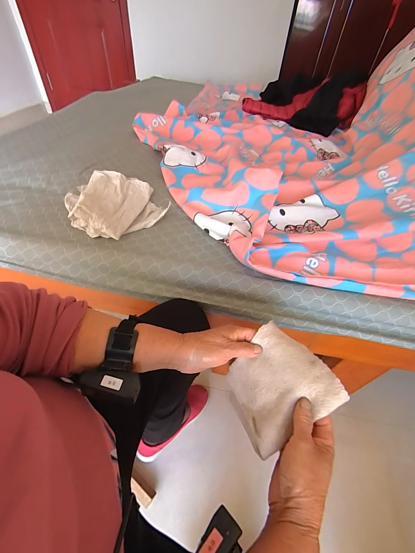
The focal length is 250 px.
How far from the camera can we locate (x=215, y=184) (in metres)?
0.727

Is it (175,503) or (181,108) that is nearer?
(175,503)

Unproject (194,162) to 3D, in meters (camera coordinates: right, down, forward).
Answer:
(-0.042, -0.362, 0.787)

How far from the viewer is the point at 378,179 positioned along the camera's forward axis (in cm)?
68.6

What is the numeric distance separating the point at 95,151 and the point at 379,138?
103.2 cm

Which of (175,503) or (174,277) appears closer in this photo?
(174,277)

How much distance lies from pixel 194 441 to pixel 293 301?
1.758ft

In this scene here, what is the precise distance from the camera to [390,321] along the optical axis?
0.499 metres

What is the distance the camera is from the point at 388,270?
1.805ft

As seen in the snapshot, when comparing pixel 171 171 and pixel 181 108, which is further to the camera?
pixel 181 108

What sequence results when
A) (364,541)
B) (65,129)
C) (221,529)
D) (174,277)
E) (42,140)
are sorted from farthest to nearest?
1. (65,129)
2. (42,140)
3. (364,541)
4. (174,277)
5. (221,529)

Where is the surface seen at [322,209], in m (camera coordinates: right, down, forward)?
(0.309, -0.181, 0.668)

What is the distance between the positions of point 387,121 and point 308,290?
865mm

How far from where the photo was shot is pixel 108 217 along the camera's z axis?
0.569 meters

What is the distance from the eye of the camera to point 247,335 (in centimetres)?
36.8

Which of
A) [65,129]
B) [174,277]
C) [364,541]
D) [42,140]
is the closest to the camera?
[174,277]

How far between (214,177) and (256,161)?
0.215 meters

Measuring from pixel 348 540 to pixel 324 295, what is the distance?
643 mm

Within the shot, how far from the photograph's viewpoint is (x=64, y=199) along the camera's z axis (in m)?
0.687

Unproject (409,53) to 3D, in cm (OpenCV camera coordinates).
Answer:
(72.7, -80.2, 89.3)

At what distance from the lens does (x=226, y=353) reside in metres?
0.340

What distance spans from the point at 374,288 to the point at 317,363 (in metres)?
0.273

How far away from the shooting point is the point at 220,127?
3.253 feet
